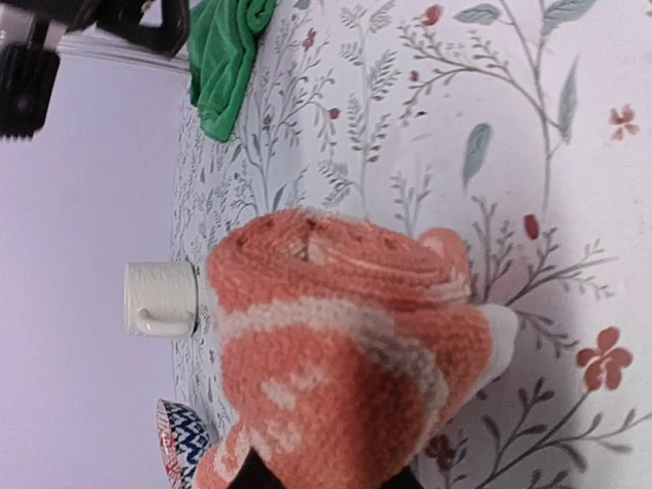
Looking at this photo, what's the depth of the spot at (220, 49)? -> 32.1 centimetres
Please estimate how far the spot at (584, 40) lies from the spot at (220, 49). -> 34.0 centimetres
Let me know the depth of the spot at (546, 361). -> 9.1 centimetres
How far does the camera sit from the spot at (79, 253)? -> 46.9 centimetres
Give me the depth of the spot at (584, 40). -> 7.9 centimetres
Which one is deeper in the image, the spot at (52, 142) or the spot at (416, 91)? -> The spot at (52, 142)
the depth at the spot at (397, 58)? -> 15.2 centimetres
